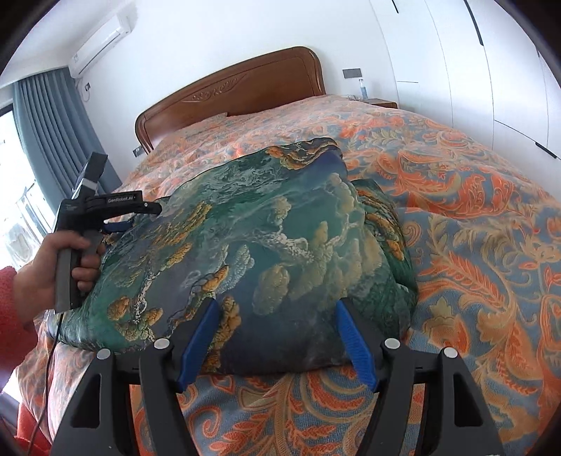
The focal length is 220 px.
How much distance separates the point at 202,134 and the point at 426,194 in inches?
57.17

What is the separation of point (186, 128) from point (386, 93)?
72.85 inches

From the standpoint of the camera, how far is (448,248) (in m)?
0.15

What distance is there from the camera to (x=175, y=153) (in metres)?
1.24

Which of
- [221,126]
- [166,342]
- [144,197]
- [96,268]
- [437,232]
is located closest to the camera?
[166,342]

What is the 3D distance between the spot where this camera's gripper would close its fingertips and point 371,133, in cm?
42.8

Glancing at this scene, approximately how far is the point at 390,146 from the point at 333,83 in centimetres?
172.3

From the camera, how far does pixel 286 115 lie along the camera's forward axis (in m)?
1.05

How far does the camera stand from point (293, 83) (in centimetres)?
142.6

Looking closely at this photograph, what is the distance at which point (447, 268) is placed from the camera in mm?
137

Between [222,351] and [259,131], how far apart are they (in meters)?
0.93

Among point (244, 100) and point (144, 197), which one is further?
point (244, 100)

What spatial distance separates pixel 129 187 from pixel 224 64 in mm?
1345

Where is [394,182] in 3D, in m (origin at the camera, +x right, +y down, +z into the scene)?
(0.165, -0.082, 0.262)

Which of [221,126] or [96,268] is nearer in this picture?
[96,268]

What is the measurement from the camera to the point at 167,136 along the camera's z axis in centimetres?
144.3

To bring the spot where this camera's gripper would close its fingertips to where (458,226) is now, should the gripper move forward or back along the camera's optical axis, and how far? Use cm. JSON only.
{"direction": "forward", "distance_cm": 3.4}

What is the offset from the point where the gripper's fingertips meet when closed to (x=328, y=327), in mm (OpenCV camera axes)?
(29, 13, -14)

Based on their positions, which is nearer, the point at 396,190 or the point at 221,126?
the point at 396,190

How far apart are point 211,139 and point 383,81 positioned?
169.0 centimetres

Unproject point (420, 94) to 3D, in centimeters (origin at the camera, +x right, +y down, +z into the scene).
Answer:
(119.6, -122.3, 117.6)

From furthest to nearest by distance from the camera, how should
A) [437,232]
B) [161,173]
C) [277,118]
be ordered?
[277,118], [161,173], [437,232]

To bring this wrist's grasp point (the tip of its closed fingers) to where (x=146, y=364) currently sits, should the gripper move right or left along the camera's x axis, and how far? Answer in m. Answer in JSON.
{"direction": "left", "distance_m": 0.049}

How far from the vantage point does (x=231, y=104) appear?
4.899 ft

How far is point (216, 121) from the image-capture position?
1405 millimetres

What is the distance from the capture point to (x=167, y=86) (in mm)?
1425

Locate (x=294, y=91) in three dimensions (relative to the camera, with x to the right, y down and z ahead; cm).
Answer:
(14.9, -123.8, 146.4)
